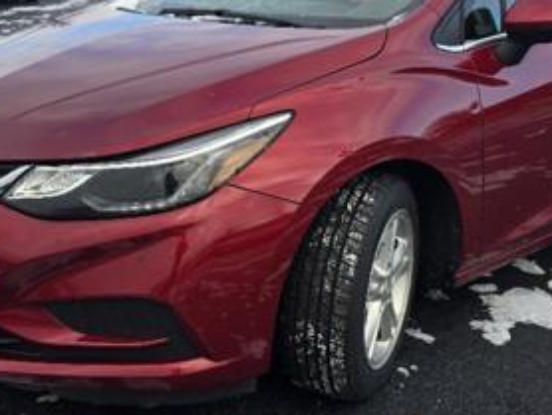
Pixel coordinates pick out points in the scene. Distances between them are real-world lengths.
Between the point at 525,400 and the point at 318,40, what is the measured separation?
125 cm

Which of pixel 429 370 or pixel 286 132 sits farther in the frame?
pixel 429 370

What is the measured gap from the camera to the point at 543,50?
3017mm

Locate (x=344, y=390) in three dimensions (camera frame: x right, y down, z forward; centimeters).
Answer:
(19, 51, 254)

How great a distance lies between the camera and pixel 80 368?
2.21 meters

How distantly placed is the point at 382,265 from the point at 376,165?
307 millimetres

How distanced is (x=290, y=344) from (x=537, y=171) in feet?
3.83

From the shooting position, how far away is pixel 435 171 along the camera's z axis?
2.67 meters

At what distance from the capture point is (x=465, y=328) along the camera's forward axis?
3.18 metres

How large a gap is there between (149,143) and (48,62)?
29.1 inches

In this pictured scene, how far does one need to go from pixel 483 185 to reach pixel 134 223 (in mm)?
1237

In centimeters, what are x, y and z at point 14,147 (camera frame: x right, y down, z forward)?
(-65, -15, 222)

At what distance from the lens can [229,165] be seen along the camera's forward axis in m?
2.19

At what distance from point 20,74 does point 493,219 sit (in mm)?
1567

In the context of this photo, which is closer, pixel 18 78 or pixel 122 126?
pixel 122 126

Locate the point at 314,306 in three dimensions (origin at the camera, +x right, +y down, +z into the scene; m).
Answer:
(0.10, 0.26, 2.38)

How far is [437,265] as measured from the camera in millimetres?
2906

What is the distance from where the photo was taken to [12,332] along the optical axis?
2.23 m

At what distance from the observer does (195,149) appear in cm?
217

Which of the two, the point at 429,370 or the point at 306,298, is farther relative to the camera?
the point at 429,370

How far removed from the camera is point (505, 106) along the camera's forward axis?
112 inches
